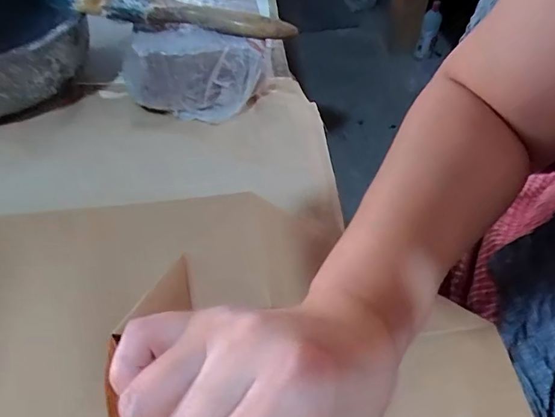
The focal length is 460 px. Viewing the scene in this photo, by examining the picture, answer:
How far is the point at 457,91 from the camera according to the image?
290 mm

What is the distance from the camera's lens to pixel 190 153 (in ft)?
1.23

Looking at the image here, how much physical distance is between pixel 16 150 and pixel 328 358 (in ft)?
1.12

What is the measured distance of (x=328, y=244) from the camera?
32.9cm

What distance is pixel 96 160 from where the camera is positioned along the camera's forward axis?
36.9cm

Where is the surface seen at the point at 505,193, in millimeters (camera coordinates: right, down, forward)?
(139, -9, 277)

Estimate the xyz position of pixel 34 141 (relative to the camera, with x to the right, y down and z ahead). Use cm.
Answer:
(-20.6, -5.6, 38.6)

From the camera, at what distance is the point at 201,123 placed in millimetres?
412

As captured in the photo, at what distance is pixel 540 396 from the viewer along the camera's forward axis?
0.904 feet

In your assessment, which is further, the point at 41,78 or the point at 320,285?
the point at 41,78

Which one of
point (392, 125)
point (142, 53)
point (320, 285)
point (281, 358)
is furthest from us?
point (392, 125)

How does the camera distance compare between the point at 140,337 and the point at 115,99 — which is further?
the point at 115,99

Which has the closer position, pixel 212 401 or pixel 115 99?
pixel 212 401

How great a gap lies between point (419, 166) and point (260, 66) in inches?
7.36

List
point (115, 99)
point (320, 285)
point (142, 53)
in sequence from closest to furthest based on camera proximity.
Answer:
point (320, 285)
point (142, 53)
point (115, 99)

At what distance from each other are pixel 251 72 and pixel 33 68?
17.8 cm

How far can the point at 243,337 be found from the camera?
16.0cm

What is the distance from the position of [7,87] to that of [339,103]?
124.5 cm

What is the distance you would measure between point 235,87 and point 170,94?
2.25 inches

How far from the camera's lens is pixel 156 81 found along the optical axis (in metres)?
0.39

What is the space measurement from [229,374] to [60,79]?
1.151 feet

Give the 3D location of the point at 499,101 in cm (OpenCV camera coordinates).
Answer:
(13.1, -6.3, 27.0)

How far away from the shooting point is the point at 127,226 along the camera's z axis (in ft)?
1.09
